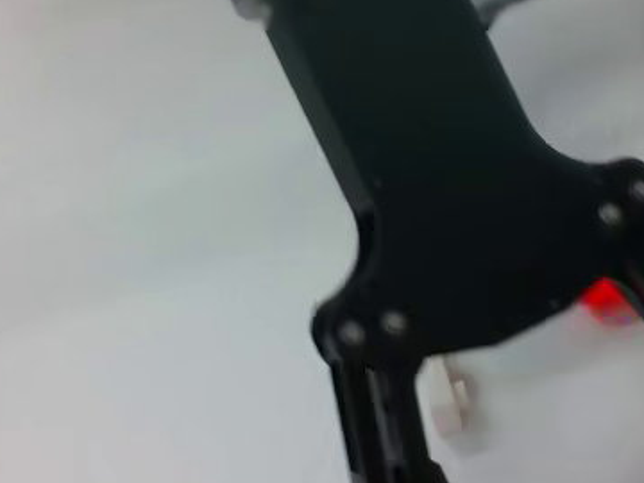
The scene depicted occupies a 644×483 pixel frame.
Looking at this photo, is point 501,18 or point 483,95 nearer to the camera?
point 483,95

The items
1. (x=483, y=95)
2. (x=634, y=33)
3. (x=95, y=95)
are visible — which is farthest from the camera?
(x=95, y=95)

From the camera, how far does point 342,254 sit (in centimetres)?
44.4

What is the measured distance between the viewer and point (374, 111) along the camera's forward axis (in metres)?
0.22

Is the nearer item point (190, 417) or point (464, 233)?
point (464, 233)

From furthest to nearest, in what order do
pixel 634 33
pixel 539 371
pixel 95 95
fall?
pixel 95 95, pixel 634 33, pixel 539 371

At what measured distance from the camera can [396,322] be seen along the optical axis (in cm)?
22.7

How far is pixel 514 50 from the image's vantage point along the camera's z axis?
19.83 inches

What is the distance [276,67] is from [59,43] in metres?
0.15

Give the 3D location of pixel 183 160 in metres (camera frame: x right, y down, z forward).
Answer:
(-0.067, -0.039, 0.520)

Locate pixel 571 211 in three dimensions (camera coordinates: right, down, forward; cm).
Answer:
(5.2, -0.6, 22.7)

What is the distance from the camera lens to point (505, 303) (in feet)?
0.75

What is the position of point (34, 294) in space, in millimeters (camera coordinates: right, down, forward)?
(-128, 24, 485)

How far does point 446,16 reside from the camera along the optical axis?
8.63 inches

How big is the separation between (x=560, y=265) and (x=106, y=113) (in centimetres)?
38.2

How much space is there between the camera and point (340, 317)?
22.8 cm

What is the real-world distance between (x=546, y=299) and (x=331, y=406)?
0.575 feet

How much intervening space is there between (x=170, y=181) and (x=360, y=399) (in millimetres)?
296

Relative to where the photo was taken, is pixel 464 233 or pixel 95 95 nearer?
pixel 464 233

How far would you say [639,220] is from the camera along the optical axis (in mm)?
232

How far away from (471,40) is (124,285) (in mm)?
283

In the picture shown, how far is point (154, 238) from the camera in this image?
487 mm

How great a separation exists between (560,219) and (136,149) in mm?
344
